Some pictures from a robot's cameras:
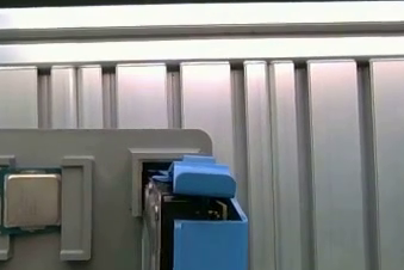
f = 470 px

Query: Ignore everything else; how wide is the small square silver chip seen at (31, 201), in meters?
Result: 0.031 m.
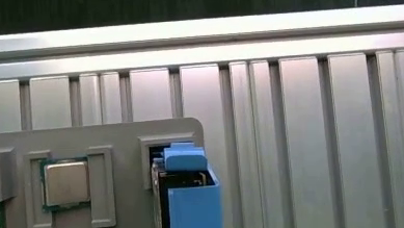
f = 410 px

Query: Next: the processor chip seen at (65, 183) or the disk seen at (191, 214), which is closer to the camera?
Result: The disk.
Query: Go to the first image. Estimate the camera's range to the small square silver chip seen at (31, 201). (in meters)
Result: 0.266 m.
